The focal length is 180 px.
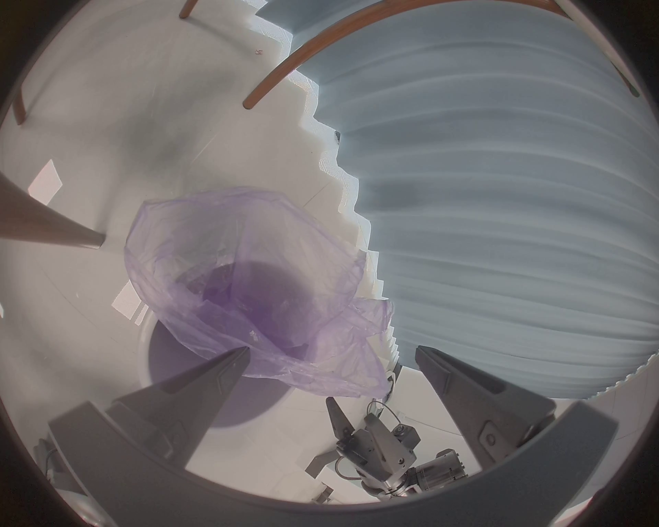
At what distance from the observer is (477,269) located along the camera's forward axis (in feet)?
2.029

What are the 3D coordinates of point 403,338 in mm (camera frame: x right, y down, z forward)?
(658, 648, 1424)

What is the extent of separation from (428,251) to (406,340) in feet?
3.589

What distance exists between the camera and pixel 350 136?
21.56 inches

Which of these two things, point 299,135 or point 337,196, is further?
point 337,196

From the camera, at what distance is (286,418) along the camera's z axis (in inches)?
22.62

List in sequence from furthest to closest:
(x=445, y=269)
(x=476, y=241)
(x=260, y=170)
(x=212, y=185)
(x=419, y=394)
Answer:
1. (x=419, y=394)
2. (x=445, y=269)
3. (x=476, y=241)
4. (x=260, y=170)
5. (x=212, y=185)

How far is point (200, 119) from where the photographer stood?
10.37 inches

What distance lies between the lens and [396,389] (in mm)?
1834

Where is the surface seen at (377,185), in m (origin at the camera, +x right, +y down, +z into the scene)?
(0.192, -0.308, 0.652)

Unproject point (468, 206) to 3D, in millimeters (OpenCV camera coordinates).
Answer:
(429, -178, 445)

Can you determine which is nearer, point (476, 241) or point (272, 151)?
point (272, 151)

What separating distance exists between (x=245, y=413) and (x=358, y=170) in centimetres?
72.4

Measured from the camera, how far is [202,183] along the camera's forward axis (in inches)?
12.08

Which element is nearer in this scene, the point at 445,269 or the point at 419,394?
the point at 445,269

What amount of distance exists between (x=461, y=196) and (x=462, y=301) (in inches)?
22.24

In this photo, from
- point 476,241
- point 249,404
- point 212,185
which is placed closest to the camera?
point 249,404

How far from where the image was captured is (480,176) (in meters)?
0.418

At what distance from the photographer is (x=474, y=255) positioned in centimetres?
55.6

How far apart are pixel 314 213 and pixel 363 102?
384 millimetres

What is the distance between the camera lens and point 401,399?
172.4cm

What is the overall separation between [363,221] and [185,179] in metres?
0.728
